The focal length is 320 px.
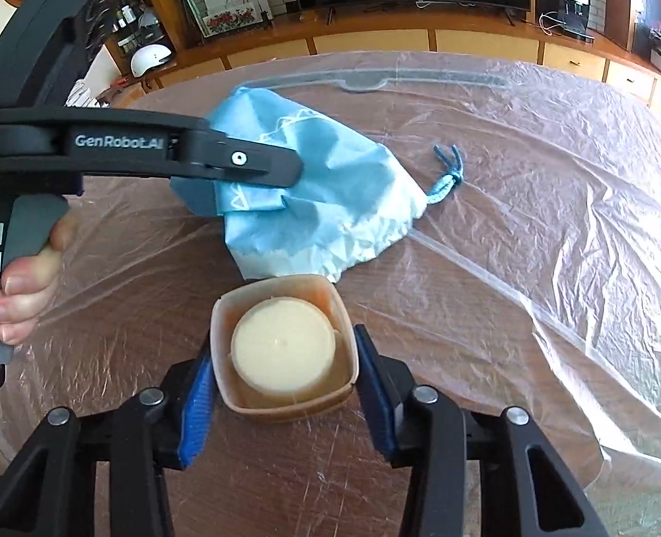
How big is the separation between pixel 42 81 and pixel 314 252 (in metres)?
0.127

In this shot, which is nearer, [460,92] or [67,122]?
[67,122]

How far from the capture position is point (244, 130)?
0.452ft

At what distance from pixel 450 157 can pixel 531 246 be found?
0.247 feet

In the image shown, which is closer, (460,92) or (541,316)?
(541,316)

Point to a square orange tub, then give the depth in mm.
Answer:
[341, 319], 105 mm

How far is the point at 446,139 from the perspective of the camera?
19.3cm

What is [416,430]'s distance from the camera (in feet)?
0.231

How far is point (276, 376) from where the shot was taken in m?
0.095

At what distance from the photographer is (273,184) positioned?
12.7cm

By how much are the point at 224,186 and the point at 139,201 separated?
0.463 ft

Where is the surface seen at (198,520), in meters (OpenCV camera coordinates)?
(-0.052, 0.111, 0.099)

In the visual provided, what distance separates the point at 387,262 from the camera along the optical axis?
0.153 m

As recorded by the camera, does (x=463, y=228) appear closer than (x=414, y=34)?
Yes

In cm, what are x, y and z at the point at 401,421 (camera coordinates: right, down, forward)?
(1.8, 3.8, 7.3)

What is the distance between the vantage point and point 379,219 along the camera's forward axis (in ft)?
0.424

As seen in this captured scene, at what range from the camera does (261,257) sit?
123mm

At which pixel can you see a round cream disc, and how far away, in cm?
[284, 343], 10.1 cm

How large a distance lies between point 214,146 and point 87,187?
0.261 metres

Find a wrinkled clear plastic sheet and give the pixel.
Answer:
[540,272]

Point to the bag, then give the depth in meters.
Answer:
(331, 199), 0.131 meters
